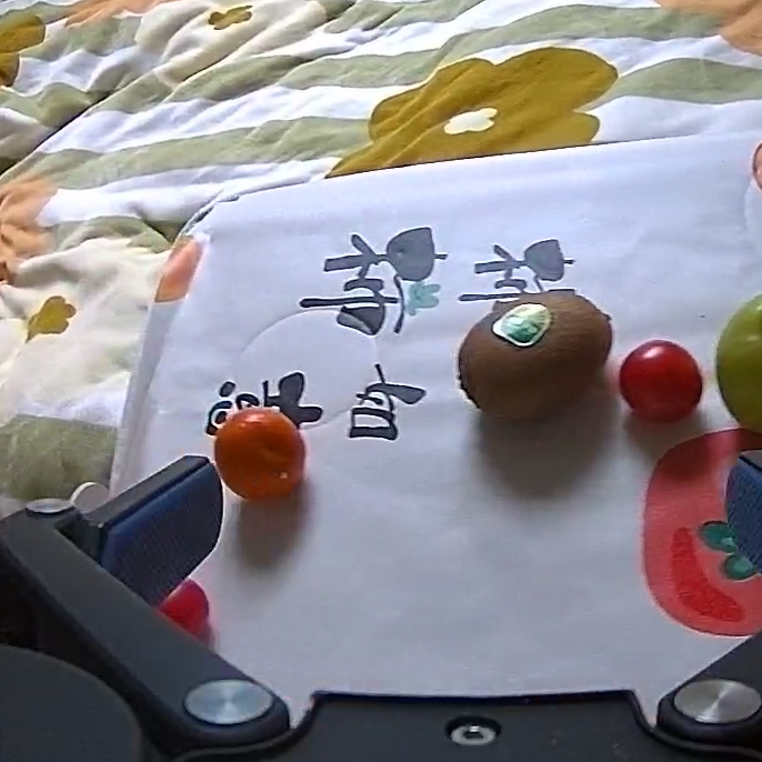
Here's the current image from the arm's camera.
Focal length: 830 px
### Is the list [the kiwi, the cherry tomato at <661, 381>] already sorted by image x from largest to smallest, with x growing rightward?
no

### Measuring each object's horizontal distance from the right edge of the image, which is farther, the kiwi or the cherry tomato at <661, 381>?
the kiwi

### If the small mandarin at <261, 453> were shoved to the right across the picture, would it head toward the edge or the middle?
the middle

